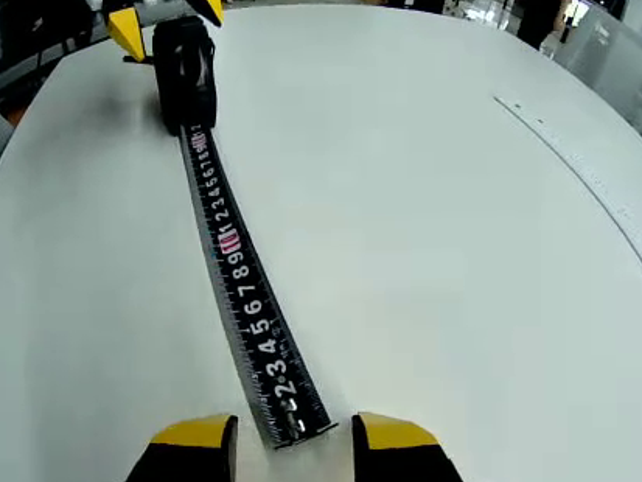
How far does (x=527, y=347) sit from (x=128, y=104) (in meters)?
0.39

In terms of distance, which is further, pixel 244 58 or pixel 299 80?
pixel 244 58

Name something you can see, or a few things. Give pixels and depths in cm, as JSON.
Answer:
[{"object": "blade", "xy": [244, 285], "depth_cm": 14.9}, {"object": "case", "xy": [184, 66], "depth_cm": 20.1}]

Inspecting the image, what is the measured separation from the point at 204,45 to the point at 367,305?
21.1 cm

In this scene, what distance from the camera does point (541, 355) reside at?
156mm

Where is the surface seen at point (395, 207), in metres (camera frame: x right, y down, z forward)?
(0.048, -0.022, 0.210)

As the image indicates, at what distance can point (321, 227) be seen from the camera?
0.632 feet

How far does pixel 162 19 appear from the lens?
794mm

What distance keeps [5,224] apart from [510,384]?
0.36 meters

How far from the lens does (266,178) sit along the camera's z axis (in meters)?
0.21

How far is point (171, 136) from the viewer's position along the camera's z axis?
0.775ft

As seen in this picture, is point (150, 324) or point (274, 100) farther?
point (274, 100)

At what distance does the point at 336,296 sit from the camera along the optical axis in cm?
16.7

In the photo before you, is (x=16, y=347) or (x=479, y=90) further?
(x=479, y=90)

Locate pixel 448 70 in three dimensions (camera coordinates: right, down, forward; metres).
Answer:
(0.179, -0.234, 0.388)

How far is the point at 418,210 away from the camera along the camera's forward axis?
0.21 meters

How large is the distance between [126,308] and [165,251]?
40 millimetres

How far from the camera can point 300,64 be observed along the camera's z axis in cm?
33.6
